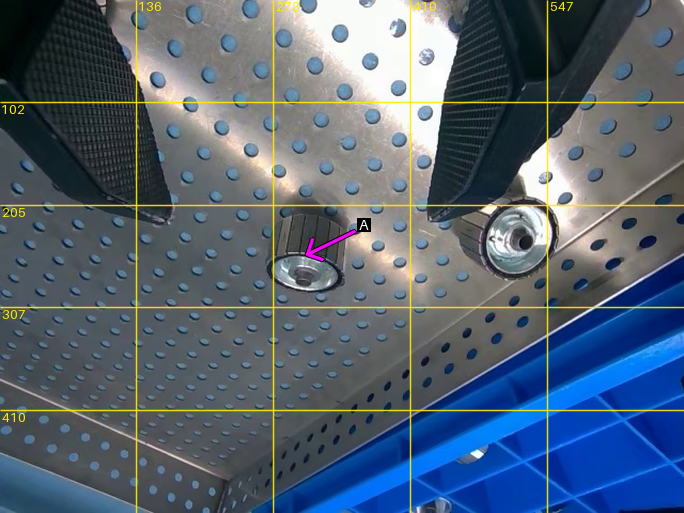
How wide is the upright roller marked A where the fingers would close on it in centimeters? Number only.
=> 3.4
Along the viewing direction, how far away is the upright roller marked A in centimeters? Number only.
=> 19.1
